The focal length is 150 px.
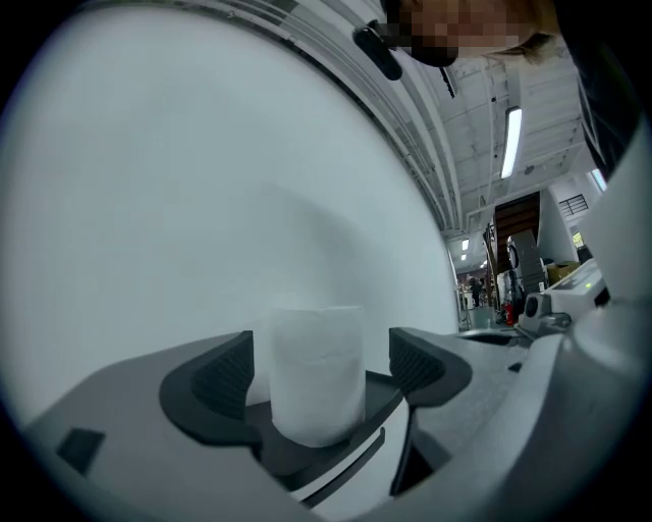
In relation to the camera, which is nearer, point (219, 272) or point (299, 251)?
point (219, 272)

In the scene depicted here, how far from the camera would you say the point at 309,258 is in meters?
0.225

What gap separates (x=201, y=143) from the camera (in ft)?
0.459

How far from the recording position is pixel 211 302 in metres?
0.127

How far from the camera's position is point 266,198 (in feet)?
0.645

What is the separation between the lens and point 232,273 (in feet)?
0.487

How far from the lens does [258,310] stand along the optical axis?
6.22 inches

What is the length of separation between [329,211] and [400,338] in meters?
0.256

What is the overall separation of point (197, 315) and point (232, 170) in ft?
0.586

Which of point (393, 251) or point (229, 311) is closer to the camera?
point (229, 311)

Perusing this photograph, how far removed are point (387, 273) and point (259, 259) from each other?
0.335 meters

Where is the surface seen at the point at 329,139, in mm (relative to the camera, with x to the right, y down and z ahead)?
(12, -346, 370)

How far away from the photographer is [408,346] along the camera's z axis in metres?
0.061

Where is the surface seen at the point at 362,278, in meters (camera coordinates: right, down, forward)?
(0.075, 0.037, 0.308)

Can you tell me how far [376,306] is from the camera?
1.067 ft

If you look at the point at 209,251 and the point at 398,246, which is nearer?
the point at 209,251

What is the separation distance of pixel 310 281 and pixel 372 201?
349 mm

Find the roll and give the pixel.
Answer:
[316, 357]
